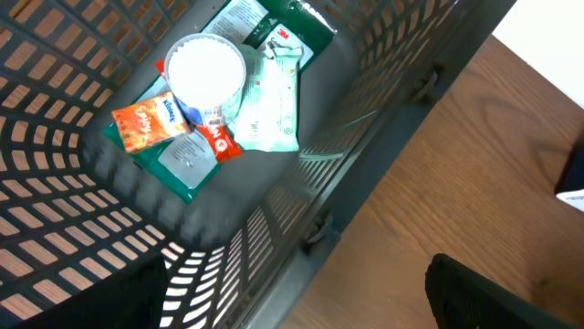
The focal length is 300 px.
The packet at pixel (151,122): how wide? My estimate is 51 mm.
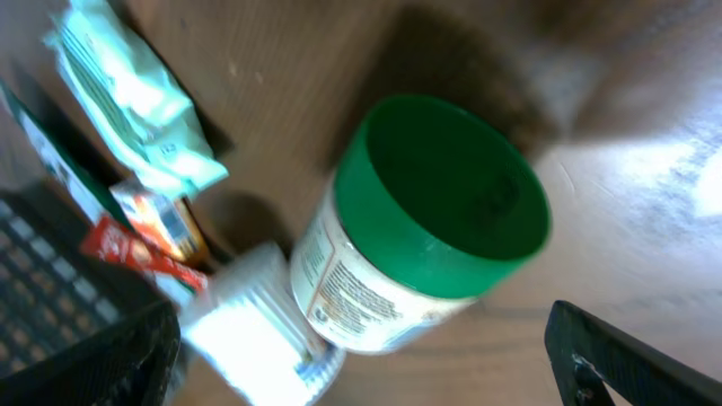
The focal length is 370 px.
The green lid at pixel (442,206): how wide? My estimate is 57 mm.
